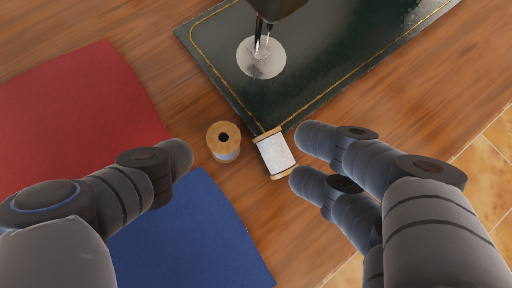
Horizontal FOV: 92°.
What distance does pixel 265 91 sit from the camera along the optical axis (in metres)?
0.282

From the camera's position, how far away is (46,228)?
6.9 cm

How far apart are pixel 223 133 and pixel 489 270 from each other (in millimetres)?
200

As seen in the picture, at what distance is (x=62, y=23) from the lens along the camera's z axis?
291 mm

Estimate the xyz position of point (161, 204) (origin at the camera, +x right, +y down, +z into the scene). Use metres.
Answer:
(-0.046, 0.030, 0.122)

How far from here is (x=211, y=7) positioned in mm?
312

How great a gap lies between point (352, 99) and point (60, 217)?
290 mm

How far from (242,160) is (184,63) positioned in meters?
0.134

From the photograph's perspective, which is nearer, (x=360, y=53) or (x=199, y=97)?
(x=199, y=97)

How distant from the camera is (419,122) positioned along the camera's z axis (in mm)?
294

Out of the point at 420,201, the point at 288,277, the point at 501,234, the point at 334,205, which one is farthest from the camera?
the point at 501,234

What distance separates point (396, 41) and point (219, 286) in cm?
34.8

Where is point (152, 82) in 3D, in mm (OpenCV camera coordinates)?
(-117, -70, 281)

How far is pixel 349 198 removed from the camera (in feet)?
0.413

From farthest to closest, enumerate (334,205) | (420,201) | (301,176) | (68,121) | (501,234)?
(501,234), (68,121), (301,176), (334,205), (420,201)

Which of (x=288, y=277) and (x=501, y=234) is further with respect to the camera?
(x=501, y=234)

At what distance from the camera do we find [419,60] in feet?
1.037

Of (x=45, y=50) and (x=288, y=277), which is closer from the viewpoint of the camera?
(x=288, y=277)

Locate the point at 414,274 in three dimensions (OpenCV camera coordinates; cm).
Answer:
(3.2, 2.7, 5.0)

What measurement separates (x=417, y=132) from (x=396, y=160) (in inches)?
9.44

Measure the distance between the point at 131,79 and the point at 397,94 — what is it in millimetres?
313

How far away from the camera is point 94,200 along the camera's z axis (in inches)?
3.47

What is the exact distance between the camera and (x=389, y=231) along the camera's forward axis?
0.069m
